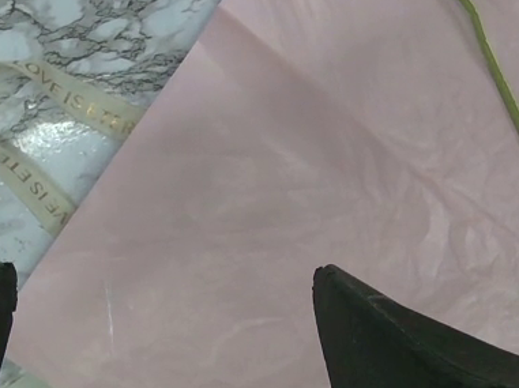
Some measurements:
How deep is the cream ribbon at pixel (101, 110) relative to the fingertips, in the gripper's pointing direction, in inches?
The cream ribbon at pixel (101, 110) is 7.4 inches ahead.
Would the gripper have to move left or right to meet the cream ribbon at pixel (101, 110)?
Left, that's it.
